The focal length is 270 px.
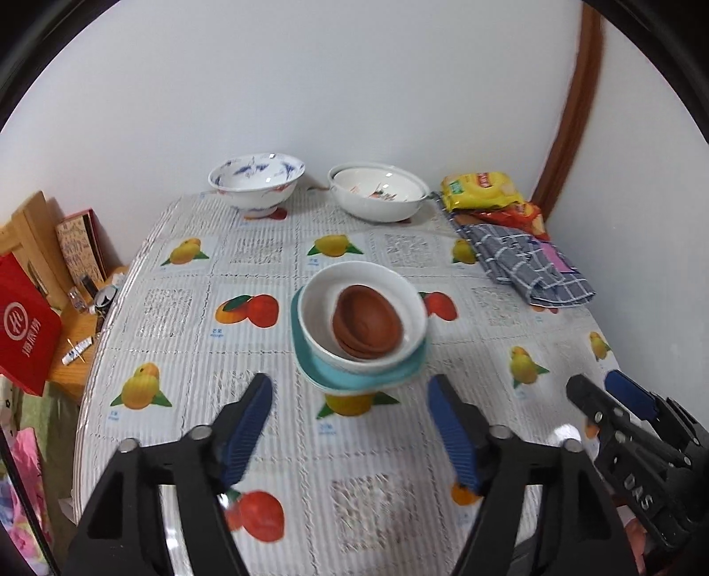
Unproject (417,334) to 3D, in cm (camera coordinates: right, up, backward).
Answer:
(6.3, -2.5, -25.4)

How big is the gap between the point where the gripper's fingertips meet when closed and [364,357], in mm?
116

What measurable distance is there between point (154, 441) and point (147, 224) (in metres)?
0.588

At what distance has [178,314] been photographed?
0.308 m

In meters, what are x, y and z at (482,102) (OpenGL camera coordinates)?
(0.308, 0.481, -0.445)

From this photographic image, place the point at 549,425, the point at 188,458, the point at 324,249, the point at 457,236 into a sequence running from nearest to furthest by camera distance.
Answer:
1. the point at 188,458
2. the point at 549,425
3. the point at 324,249
4. the point at 457,236

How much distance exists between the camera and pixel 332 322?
249 millimetres

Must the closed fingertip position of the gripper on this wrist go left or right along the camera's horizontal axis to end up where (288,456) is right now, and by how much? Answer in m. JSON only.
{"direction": "left", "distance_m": 0.058}

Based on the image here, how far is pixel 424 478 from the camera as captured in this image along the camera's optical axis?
22.2 centimetres

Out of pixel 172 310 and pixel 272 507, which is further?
pixel 172 310

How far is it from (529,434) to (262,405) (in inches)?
12.58

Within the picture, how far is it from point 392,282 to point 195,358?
0.787ft

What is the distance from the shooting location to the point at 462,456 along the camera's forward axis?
76 mm

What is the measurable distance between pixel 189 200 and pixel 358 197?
0.379 m

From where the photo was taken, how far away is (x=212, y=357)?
28.0 centimetres

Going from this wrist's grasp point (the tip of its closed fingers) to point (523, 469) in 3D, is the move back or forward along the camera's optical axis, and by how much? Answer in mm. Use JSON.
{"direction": "back", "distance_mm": 72}

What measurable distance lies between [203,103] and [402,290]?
542 mm

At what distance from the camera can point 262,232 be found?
0.436 m

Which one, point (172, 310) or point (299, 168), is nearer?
point (172, 310)

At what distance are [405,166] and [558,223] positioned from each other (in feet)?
1.621

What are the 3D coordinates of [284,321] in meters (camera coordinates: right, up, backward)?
(-0.081, -0.017, -0.326)

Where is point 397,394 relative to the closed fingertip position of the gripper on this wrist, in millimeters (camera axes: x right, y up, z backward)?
(51, -58, -152)

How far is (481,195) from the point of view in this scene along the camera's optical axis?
1.656 ft

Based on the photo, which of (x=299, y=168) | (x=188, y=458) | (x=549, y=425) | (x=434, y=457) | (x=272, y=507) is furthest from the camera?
(x=299, y=168)

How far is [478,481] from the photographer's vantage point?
63 mm

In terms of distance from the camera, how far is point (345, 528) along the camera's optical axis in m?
0.185

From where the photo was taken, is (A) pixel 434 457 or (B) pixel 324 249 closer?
(A) pixel 434 457
